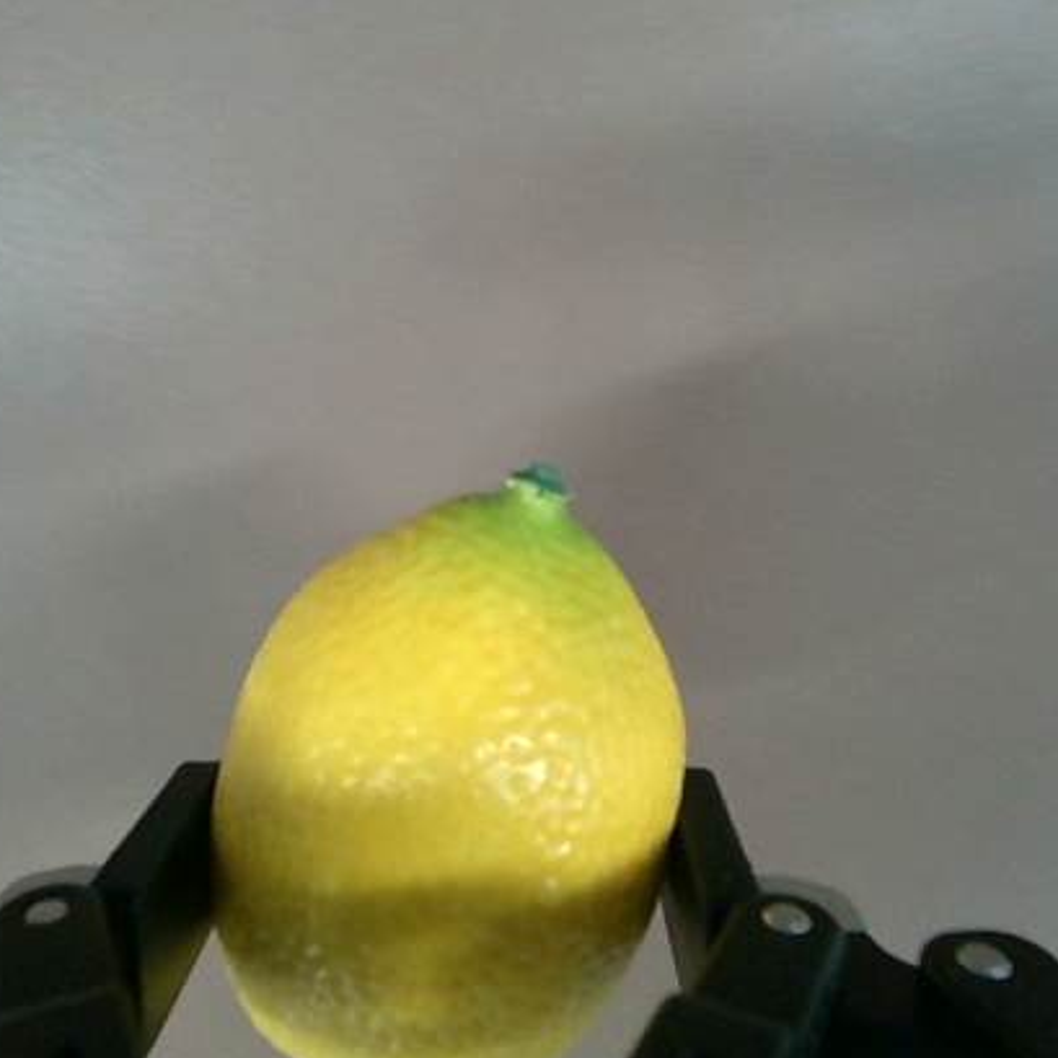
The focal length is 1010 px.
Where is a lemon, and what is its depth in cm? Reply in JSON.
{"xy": [451, 782], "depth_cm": 12.4}
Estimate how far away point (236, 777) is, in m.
0.137
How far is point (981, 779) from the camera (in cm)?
27.4
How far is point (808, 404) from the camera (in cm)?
24.8
